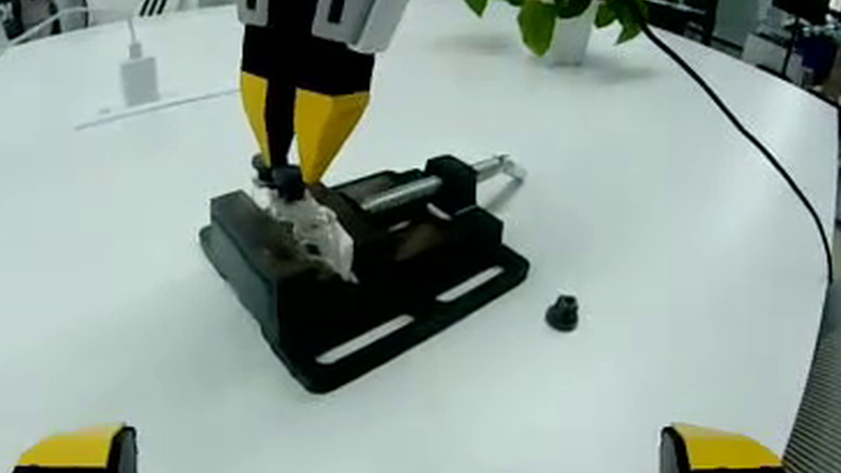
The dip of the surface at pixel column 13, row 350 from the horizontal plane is 0 deg.
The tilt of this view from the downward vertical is 55 deg.
